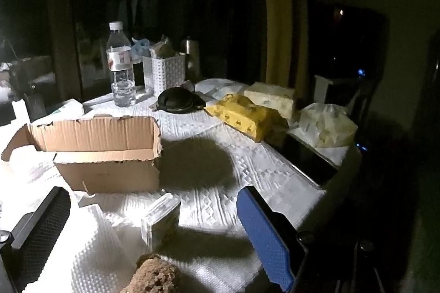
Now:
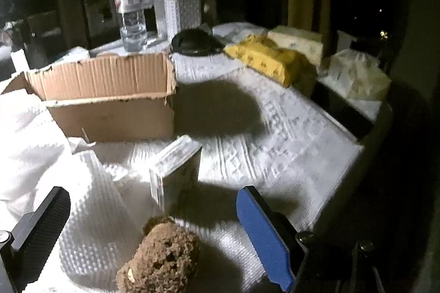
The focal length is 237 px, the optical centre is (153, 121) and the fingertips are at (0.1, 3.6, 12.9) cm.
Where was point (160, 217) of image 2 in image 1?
[149, 254]
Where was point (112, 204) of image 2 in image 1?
[112, 245]
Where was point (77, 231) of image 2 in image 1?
[86, 264]
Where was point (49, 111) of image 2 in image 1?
[57, 168]
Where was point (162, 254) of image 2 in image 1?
[151, 280]
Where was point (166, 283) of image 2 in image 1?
out of view
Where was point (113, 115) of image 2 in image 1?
[109, 173]
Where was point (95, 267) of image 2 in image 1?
[99, 292]
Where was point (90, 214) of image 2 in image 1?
[96, 252]
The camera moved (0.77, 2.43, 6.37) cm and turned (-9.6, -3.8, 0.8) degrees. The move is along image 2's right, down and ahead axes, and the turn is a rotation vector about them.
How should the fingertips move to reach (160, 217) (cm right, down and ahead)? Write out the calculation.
Match in image 1: (149, 254)
Lens distortion: too large to triangulate
Depth ≈ 18.6 cm
Right of the camera ≈ 0.6 cm
Down from the camera ≈ 7.9 cm
From the fingertips = (right, down, depth) - fingertips = (0.6, 7.9, 18.6) - (0.1, 3.6, 12.9) = (0.5, 4.3, 5.7) cm
Between the fingers? no
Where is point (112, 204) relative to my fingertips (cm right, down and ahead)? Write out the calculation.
Match in image 1: (112, 245)
Lens distortion: too large to triangulate
Depth ≈ 18.2 cm
Right of the camera ≈ -3.3 cm
Down from the camera ≈ 6.7 cm
From the fingertips = (right, down, depth) - fingertips = (-3.3, 6.7, 18.2) - (0.1, 3.6, 12.9) = (-3.4, 3.1, 5.3) cm
Between the fingers? no
